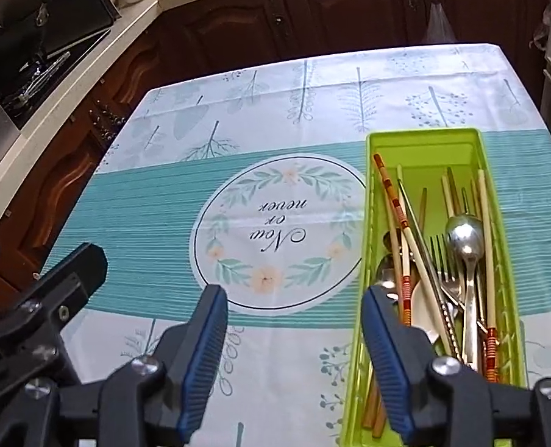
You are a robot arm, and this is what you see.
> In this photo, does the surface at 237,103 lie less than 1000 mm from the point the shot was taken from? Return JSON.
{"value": true}
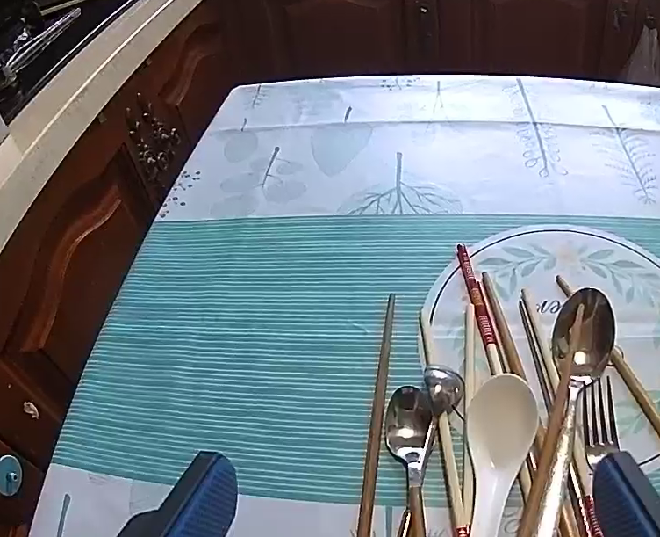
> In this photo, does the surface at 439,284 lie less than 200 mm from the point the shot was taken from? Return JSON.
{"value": false}
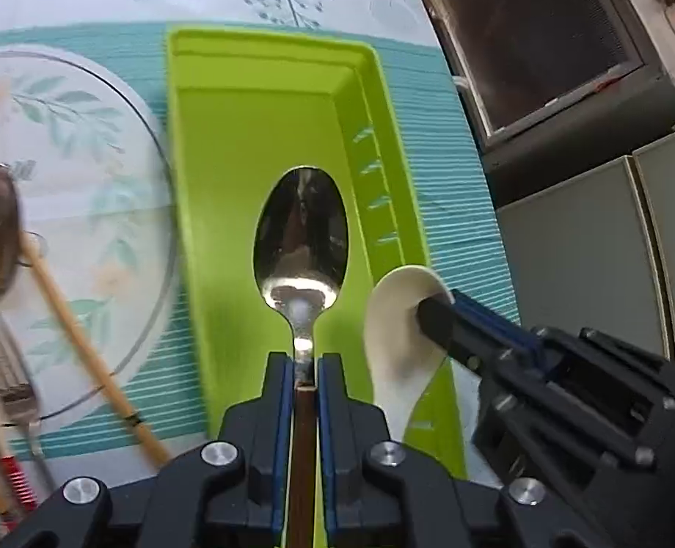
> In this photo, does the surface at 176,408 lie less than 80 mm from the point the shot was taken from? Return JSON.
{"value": false}
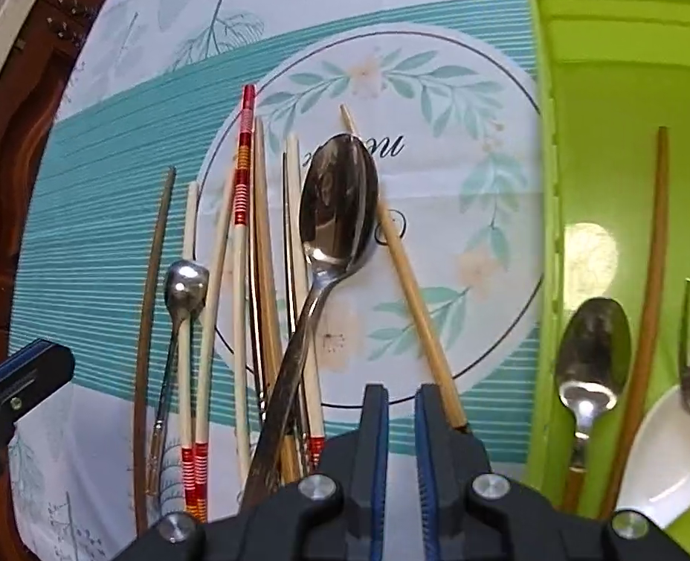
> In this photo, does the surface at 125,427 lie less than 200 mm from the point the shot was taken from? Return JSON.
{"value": false}
